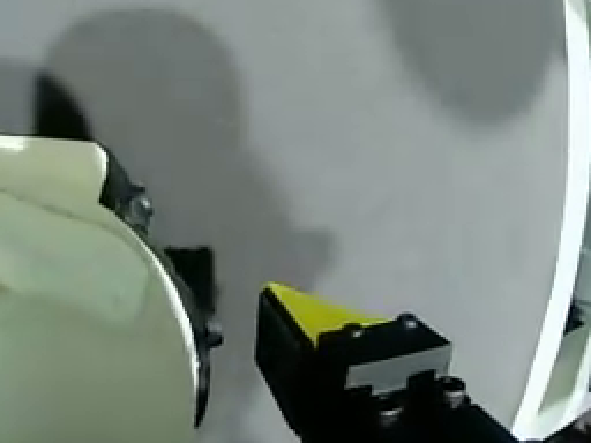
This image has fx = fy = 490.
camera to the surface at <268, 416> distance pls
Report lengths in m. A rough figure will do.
About 0.19 m.

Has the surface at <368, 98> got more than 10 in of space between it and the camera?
No.

